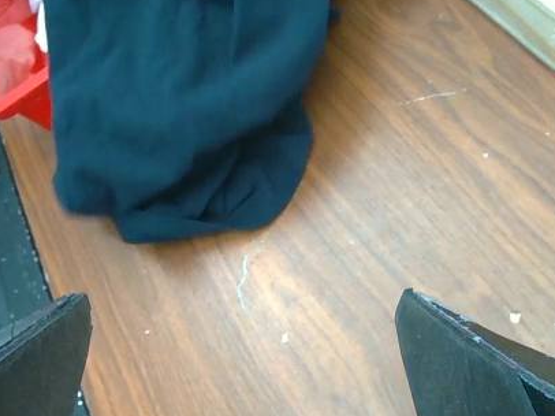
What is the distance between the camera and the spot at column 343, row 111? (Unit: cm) The spot at column 343, row 111 sits about 40.5 centimetres away.
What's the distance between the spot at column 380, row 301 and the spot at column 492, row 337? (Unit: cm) The distance is about 23.7 centimetres.
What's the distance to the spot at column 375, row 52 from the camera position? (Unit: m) Close to 0.414 metres.
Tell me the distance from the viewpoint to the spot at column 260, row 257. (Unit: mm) Its depth is about 384 millimetres.
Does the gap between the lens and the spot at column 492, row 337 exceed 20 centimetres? no
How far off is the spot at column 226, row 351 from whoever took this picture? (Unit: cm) The spot at column 226, row 351 sits about 36.7 centimetres away.
